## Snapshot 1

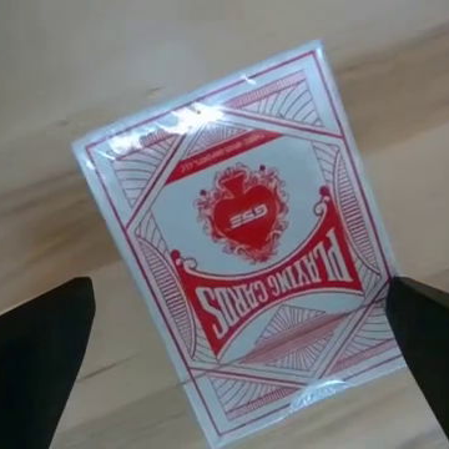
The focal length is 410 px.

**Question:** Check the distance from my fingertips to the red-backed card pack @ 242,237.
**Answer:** 1.9 cm

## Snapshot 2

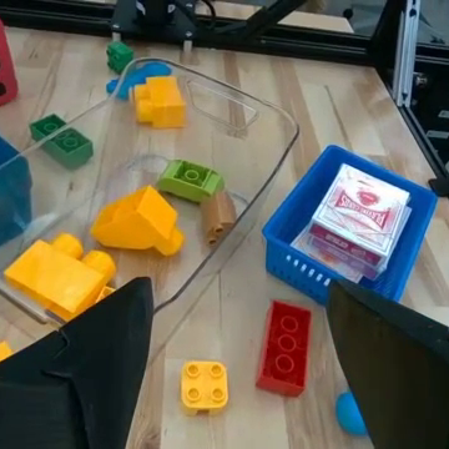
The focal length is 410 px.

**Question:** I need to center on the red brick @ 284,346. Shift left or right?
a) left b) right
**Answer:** b

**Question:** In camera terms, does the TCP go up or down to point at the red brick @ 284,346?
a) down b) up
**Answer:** a

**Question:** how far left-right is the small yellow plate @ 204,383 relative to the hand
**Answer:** 1.3 cm to the left

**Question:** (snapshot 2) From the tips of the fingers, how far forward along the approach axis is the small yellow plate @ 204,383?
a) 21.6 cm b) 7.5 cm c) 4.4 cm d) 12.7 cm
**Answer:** d

